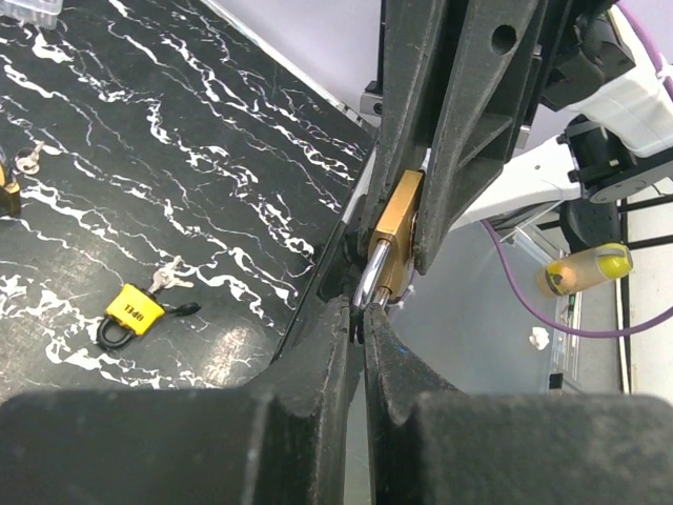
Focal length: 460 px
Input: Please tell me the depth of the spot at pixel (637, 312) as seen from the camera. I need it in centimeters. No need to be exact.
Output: 242 cm, roughly.
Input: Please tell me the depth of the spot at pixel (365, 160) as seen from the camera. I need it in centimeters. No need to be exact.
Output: 78 cm, roughly.
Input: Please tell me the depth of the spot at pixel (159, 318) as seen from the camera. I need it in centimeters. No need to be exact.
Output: 52 cm, roughly.
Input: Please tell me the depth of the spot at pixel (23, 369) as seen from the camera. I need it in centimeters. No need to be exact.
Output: 44 cm, roughly.
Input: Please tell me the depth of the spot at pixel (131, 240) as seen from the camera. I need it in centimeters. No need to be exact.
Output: 53 cm, roughly.
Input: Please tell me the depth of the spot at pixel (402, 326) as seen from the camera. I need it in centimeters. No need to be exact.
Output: 69 cm, roughly.
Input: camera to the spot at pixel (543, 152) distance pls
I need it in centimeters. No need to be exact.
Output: Its depth is about 50 cm.
